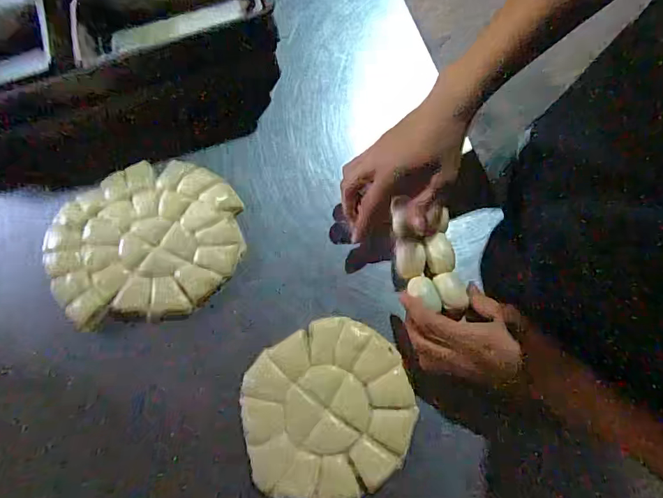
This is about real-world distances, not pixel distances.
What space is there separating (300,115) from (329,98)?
4.7cm

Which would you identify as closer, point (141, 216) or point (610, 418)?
point (610, 418)

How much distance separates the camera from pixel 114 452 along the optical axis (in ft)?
1.57

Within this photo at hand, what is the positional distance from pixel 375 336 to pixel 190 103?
357mm

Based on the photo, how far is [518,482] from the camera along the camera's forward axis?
1.478ft

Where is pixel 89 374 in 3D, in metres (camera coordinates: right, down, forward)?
(-0.244, 0.125, 0.496)

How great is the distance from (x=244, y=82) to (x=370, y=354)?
1.184ft

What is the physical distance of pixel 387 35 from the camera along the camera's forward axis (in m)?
0.63

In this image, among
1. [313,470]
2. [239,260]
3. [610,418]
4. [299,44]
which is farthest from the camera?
[299,44]

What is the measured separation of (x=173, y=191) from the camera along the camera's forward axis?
0.54 m

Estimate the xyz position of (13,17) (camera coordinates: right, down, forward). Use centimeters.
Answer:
(-35.0, -25.7, 51.3)

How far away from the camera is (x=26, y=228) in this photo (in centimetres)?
57.7

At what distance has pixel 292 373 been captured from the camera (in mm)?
487

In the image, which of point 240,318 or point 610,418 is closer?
point 610,418

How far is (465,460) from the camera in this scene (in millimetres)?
463

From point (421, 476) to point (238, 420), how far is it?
7.46 inches

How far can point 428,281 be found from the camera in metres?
0.51

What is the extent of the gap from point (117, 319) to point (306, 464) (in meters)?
0.25

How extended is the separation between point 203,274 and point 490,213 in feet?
1.09

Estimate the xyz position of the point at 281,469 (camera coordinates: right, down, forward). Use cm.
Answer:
(-4.7, 21.2, 47.3)

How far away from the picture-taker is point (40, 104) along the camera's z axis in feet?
1.68

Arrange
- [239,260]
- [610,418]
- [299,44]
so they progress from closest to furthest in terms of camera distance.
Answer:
[610,418] < [239,260] < [299,44]

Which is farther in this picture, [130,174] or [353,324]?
[130,174]
